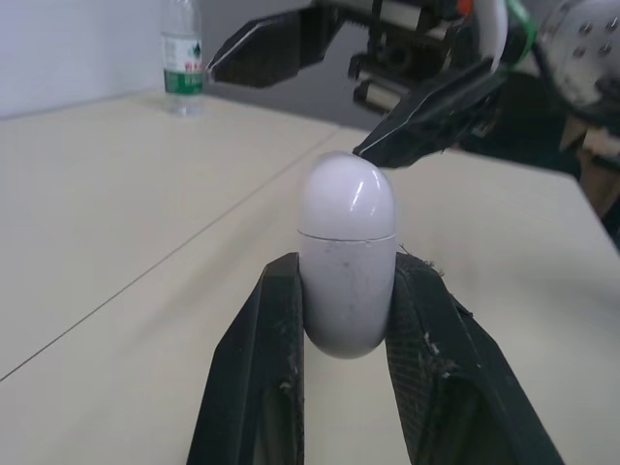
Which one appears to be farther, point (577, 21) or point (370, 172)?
point (577, 21)

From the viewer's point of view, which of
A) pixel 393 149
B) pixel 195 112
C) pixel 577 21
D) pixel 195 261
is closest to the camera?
pixel 393 149

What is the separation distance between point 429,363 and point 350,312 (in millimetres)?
20

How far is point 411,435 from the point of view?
0.229ft

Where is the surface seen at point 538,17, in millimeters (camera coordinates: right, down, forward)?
(128, -121, 211)

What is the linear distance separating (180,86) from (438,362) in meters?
0.690

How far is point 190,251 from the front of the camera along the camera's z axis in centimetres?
33.8

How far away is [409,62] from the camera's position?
0.558 ft

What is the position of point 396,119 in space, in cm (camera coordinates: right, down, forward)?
(2.7, -3.5, 11.8)

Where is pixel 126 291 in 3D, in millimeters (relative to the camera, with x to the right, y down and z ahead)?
(-139, 44, 286)

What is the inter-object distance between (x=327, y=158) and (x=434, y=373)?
4.8 cm

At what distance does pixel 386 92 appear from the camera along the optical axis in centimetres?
17.9

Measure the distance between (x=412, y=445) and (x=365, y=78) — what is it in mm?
161

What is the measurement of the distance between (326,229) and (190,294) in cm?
24.2

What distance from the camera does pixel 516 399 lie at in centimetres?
5.7

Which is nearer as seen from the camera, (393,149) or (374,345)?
(374,345)

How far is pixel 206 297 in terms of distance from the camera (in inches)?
11.50

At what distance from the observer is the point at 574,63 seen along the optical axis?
8.82 inches

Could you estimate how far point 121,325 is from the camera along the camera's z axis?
10.17 inches

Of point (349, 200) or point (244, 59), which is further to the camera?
point (244, 59)

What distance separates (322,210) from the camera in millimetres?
76

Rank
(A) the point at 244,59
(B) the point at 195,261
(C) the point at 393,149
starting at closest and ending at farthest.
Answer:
1. (C) the point at 393,149
2. (A) the point at 244,59
3. (B) the point at 195,261

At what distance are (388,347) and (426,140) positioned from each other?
7.5 centimetres
